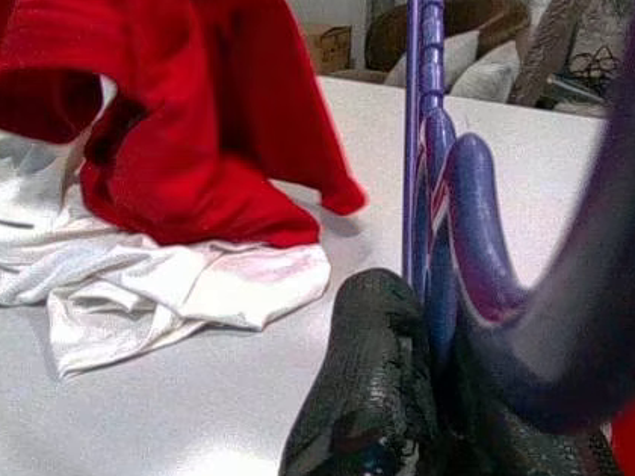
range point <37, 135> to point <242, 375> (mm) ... 176
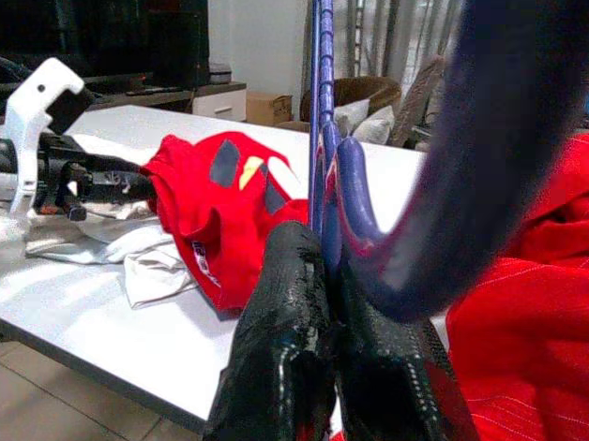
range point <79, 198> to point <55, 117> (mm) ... 68
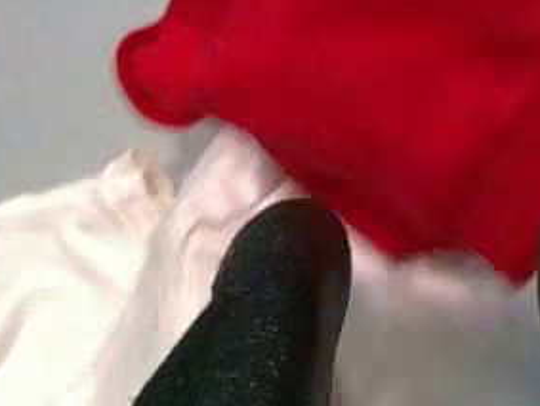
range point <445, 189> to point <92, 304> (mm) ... 189
